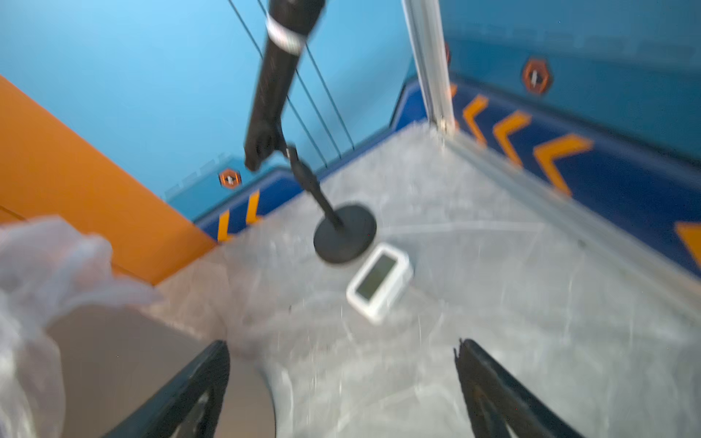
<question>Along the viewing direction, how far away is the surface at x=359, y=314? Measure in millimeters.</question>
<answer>About 331 mm from the camera.</answer>
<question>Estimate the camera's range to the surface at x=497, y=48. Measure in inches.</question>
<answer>It's about 13.0 in away.</answer>
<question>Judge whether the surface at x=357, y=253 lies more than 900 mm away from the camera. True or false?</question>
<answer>false</answer>
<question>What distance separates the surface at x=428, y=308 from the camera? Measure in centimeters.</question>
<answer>I'd estimate 29.9 cm.</answer>
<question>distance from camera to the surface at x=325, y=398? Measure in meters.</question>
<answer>0.288 m or so.</answer>
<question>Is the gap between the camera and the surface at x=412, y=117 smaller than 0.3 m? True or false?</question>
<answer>false</answer>
